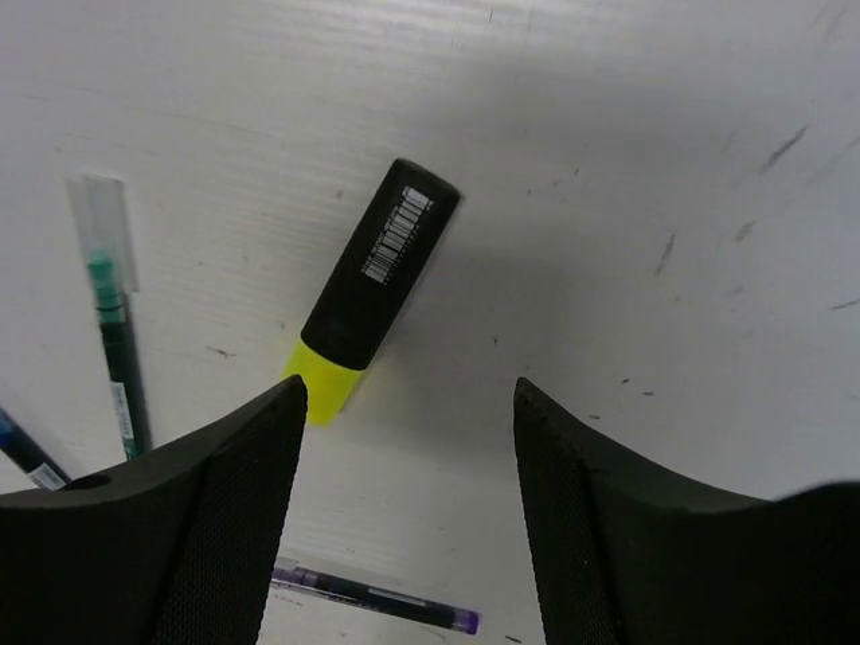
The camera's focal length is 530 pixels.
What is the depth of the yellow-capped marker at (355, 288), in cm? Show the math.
True span ~ 2.6 cm
Opposite edges: (332, 276), (398, 312)
Span in the image = sqrt((398 - 332)**2 + (312 - 276)**2) = 75 px
Distance from the camera = focal length * true span / span in the image = 530 * 2.6 / 75 = 18.4 cm
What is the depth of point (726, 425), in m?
0.202
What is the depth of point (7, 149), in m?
0.182
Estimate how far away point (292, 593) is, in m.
0.281
